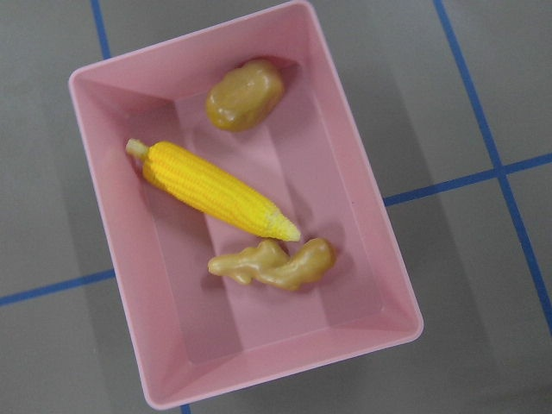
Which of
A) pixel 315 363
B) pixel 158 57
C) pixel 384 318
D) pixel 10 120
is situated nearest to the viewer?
pixel 315 363

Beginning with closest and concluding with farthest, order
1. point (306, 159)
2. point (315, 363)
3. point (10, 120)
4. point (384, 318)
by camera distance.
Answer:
point (315, 363) < point (384, 318) < point (306, 159) < point (10, 120)

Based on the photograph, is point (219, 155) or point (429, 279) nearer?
point (429, 279)

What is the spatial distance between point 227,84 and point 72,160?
210 millimetres

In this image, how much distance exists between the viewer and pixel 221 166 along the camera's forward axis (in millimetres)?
461

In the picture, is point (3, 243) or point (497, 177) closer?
point (497, 177)

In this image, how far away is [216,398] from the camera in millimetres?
432

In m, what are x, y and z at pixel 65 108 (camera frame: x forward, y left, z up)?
(0.488, 0.256, 0.123)

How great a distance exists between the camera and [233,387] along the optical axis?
0.36m

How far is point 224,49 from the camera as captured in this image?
40.4cm

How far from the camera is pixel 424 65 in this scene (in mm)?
459

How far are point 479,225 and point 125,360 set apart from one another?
41.3 cm

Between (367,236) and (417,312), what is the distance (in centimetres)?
10.4

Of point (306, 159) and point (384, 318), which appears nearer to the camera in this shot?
point (384, 318)

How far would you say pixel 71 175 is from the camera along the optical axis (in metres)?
0.47

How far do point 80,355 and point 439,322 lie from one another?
394mm

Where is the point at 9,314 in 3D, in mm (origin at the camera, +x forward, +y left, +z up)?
(460, 308, -121)

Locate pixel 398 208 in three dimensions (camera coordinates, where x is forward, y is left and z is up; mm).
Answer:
(441, -134, 1)

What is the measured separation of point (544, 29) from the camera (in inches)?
17.83

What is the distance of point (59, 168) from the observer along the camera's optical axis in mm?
478

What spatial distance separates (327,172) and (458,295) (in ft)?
0.63

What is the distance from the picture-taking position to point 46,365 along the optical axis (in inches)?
17.68

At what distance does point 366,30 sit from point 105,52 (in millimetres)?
317
